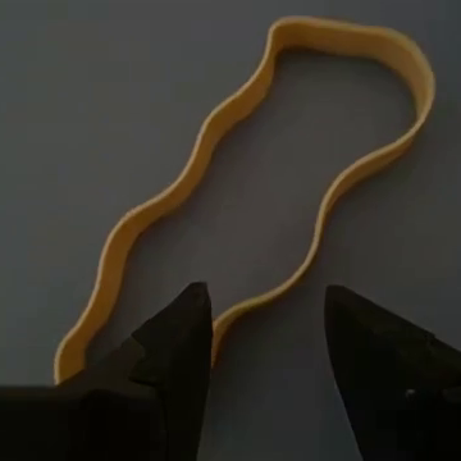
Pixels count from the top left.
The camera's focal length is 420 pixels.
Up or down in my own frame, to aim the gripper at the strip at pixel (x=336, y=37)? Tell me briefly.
Go up.
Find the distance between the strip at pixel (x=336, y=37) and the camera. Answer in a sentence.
Looking through the camera, the strip at pixel (x=336, y=37) is about 5.5 in away.
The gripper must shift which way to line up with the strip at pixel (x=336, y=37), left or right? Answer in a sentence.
To reach the strip at pixel (x=336, y=37), the hand has to go right.
